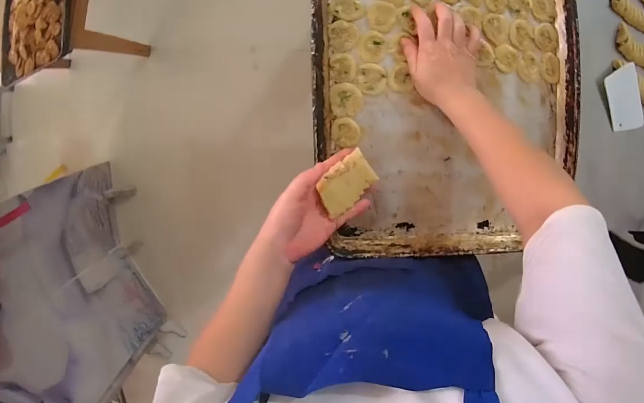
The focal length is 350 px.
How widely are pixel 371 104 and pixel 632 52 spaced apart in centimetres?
53.5

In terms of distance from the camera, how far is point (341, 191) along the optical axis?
0.434 meters

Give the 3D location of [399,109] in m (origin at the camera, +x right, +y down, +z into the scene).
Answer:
(0.111, -0.135, 0.492)

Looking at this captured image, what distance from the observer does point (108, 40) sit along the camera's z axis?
92.1 cm

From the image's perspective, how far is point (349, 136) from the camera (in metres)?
0.503

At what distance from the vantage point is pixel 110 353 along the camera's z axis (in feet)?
3.524

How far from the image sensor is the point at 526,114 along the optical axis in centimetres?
46.6

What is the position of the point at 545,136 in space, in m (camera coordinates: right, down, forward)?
(0.355, -0.107, 0.471)

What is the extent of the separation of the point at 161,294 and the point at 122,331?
0.296 meters

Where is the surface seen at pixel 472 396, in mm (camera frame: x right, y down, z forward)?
(92, 123, 181)

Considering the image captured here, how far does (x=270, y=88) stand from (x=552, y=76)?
1.016m

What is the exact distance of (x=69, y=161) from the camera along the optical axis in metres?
1.380

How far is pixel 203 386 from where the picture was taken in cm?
32.8

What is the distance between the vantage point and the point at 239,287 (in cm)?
39.1

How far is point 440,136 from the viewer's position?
0.498 meters
